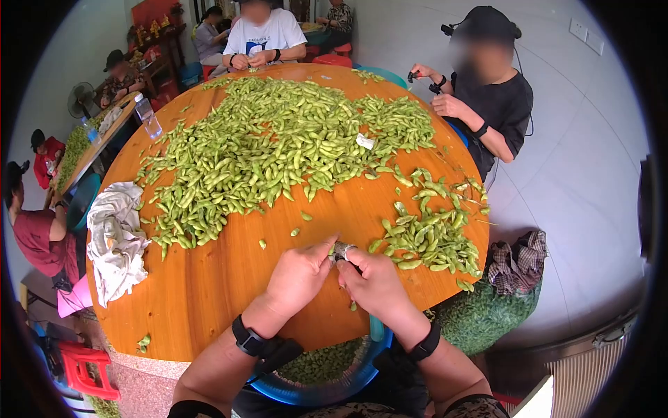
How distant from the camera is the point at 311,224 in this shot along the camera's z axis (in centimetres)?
40.1

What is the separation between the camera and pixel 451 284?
345 millimetres

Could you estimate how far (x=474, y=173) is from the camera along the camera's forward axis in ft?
1.72

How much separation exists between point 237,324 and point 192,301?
13.1cm

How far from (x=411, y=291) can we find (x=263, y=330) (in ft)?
0.83

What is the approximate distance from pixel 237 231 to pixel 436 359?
0.40 metres

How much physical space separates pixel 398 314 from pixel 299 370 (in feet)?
1.34

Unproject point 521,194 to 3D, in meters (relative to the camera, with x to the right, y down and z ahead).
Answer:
(0.886, -0.066, 0.687)

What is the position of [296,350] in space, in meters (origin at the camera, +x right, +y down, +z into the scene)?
(-0.049, 0.206, 0.259)

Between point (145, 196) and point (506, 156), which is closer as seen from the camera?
point (145, 196)

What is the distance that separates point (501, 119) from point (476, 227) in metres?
0.48

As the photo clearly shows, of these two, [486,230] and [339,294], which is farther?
[486,230]

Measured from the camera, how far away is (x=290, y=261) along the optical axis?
10.58 inches

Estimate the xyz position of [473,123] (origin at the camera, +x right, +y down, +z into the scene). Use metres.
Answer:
(0.495, -0.293, 0.572)

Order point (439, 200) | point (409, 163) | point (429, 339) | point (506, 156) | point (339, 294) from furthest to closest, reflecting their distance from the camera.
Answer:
point (506, 156) > point (409, 163) > point (439, 200) > point (339, 294) > point (429, 339)

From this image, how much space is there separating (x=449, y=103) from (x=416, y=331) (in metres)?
0.68

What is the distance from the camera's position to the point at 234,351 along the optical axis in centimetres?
21.6

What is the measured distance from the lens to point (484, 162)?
72.6 centimetres

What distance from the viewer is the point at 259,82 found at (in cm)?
68.3

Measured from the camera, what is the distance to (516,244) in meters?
0.70

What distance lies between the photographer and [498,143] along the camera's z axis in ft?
1.84

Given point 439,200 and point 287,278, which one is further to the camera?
point 439,200

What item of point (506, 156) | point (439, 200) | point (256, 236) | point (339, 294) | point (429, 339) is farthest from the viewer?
point (506, 156)
